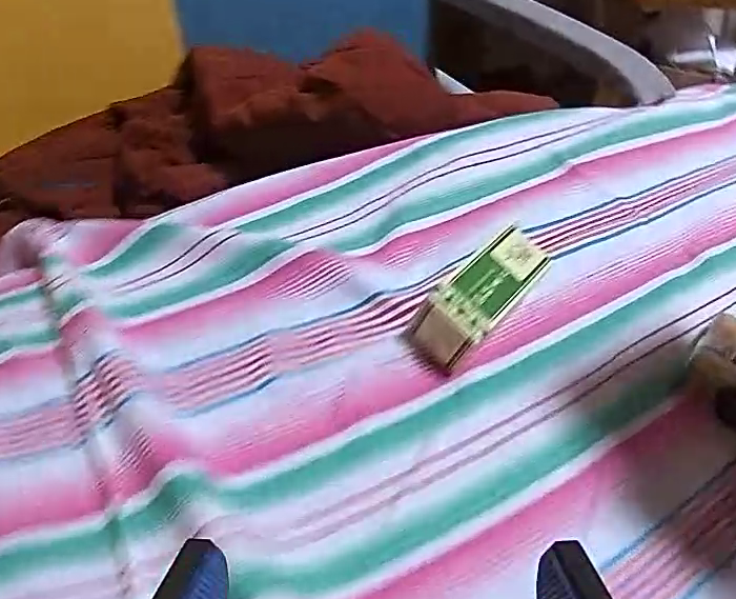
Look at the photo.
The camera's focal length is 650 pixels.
How far away does the surface at <607, 363> sit from the point where this was shot? In mm, please. Leave out the unit.
Answer: 293
Check if the surface at <438, 548> is closer to camera than the surface at <47, 239>. (yes/no)
Answer: Yes
Is the camera more than 450 millimeters away from the surface at <638, 435>? (yes/no)
Answer: No
Tell me how far it is between the surface at <47, 239> and the surface at <438, 548>. In mm, please. Leave out the unit.
Answer: 296
From the camera's viewpoint, is the surface at <325, 584> closer in than the surface at <270, 17>? (yes/no)
Answer: Yes
Quick one: depth of the surface at <537, 141>? In mm, please. Leave out the unit.
Answer: 431
